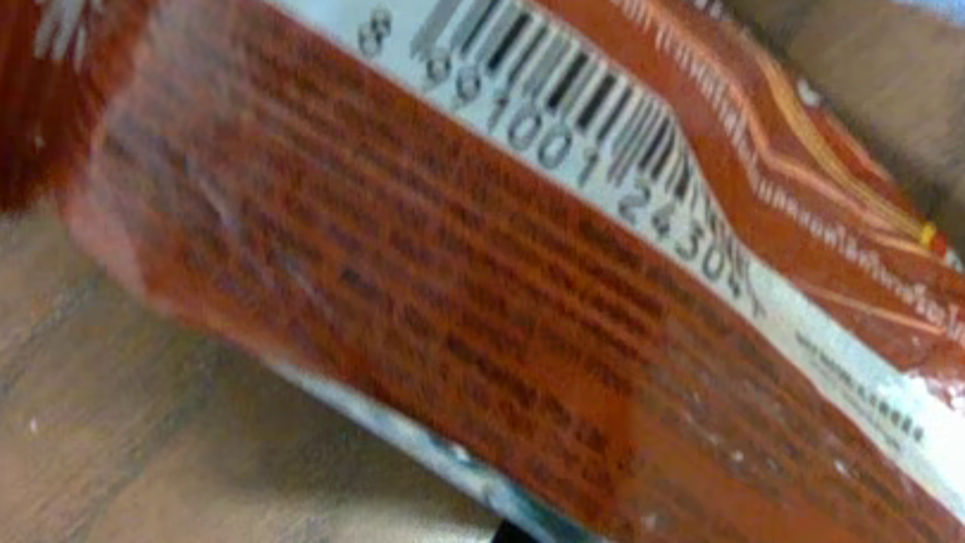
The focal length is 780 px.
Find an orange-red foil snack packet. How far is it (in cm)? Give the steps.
Location: (391, 117)
Opposite edges: (510, 515), (768, 56)
Span in the image = √((768 - 510)² + (515 - 56)²) = 527 px
Real span ≈ 5.2 cm
Distance = focal length · real span / span in the image = 780 · 5.2 / 527 = 7.7 cm
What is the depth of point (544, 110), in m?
0.071
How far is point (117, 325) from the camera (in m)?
0.094
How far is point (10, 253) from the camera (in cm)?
9.2
